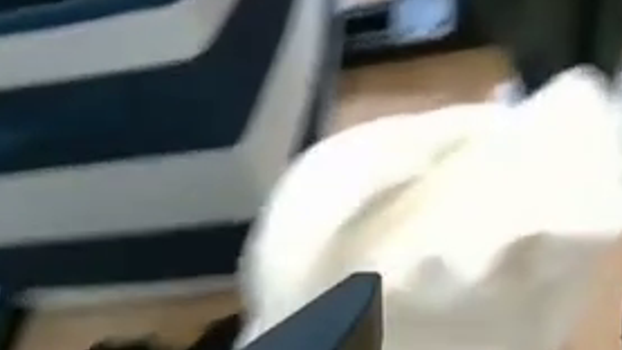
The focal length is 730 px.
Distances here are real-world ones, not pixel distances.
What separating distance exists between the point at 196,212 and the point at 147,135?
0.239 feet

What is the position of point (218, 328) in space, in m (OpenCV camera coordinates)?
(-0.055, 0.095, 0.458)

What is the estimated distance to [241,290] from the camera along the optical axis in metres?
0.51

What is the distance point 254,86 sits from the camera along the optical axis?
39.2 centimetres

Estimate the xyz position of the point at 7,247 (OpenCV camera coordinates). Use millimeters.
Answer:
(-187, 46, 485)

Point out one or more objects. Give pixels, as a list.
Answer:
- white garment [481, 234]

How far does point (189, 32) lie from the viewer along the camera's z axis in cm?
32.6

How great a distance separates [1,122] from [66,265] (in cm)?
15.6

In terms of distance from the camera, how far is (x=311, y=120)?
51.8 cm

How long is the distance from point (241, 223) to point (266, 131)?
0.206 ft

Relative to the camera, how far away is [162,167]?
40.2cm

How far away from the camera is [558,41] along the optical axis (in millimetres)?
208

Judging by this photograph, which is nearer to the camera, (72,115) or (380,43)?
(72,115)

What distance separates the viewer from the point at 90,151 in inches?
15.48

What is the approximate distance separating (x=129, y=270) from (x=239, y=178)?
0.445 feet

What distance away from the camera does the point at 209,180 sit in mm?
410

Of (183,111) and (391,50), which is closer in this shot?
(183,111)

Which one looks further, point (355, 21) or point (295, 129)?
point (355, 21)
